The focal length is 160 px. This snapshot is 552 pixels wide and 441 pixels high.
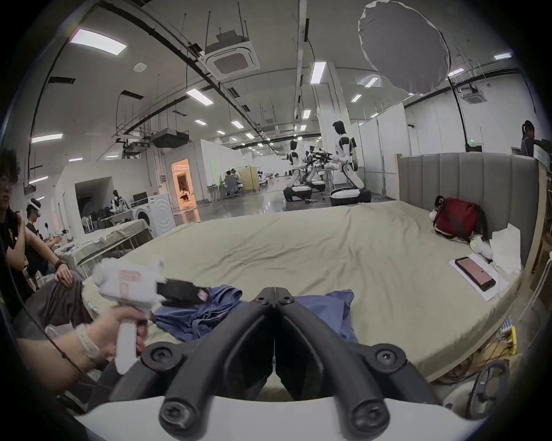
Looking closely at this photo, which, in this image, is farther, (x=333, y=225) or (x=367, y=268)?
(x=333, y=225)

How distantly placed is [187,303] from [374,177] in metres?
4.196

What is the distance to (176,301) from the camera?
0.258m

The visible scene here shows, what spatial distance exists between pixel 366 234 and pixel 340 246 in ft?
0.527

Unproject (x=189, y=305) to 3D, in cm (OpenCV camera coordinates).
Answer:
(-17.3, 17.0, 26.9)

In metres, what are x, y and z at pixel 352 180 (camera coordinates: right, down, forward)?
(1.301, -0.687, 2.522)

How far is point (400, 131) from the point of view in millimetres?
1939

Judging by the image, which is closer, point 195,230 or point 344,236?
point 344,236

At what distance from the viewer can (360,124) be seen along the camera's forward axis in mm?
3365

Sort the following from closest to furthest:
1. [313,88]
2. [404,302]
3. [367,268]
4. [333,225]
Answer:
[404,302] → [367,268] → [333,225] → [313,88]

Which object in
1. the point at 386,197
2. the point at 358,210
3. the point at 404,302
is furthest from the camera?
the point at 386,197

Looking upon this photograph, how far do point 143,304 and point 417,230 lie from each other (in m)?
0.930

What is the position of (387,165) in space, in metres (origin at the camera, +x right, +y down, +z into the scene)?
(2.256, -1.122, 2.704)

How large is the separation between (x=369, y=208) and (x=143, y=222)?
2522 millimetres

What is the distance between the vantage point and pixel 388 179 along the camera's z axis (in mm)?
2786

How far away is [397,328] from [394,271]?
198mm

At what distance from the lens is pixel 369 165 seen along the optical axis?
3.522m

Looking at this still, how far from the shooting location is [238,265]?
1.816 ft

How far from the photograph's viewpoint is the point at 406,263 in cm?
38.1

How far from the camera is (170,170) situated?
6895mm

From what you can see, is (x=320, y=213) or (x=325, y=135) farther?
(x=325, y=135)

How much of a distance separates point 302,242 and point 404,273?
0.406 meters

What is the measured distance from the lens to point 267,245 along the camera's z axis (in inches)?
27.09
